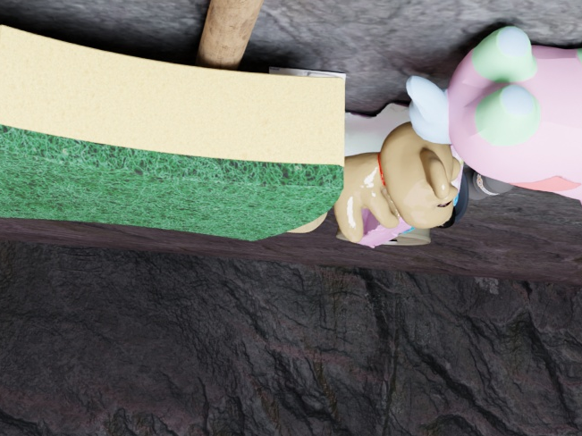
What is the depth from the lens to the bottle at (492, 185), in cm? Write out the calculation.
Opposite edges: (465, 169), (513, 188)
Real size across the view ~ 5.8 cm
Apparent size = sqrt((513 - 465)**2 + (188 - 169)**2) = 52 px
Focal length ~ 820 px
Depth = focal length * real size / apparent size = 820 * 5.8 / 52 = 91.5 cm
